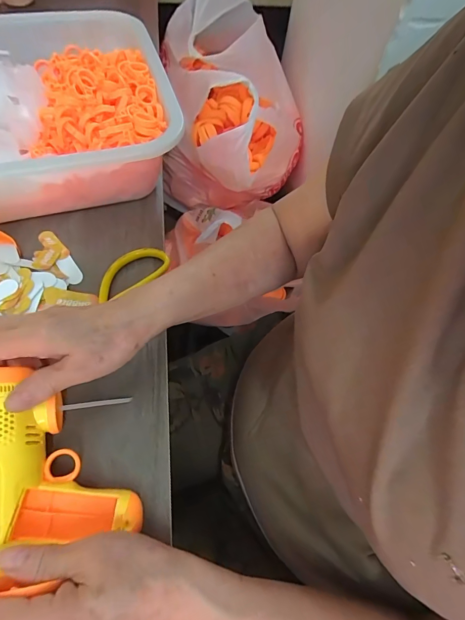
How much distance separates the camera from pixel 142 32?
462mm

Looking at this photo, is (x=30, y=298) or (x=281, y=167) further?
(x=281, y=167)

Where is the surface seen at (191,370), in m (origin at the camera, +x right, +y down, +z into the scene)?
(-0.054, 0.079, 0.426)

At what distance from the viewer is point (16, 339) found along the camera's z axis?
22.4cm

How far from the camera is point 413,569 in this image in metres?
0.172

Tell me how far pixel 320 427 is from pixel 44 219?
37.1 centimetres

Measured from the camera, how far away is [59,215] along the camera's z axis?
1.295ft

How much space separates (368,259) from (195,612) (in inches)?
9.14

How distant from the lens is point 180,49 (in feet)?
2.207

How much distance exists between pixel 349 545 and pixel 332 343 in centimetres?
16.4

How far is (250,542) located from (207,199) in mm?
621

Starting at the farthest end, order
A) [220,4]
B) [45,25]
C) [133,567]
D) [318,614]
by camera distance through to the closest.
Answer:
[220,4], [45,25], [318,614], [133,567]

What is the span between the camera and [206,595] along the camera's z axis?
0.618ft

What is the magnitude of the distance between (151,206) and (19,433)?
299 mm

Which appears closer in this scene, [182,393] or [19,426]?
[19,426]

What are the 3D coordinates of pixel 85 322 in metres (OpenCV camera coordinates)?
(-0.106, 0.010, 0.234)

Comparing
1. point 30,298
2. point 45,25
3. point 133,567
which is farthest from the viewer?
point 45,25

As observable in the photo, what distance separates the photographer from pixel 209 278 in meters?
0.295

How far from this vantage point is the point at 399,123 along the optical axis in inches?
7.99

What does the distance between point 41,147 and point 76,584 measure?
39.1 cm

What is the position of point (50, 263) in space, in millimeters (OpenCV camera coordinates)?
(-193, -48, 349)

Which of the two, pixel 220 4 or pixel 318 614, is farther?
pixel 220 4

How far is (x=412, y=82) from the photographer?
216 mm
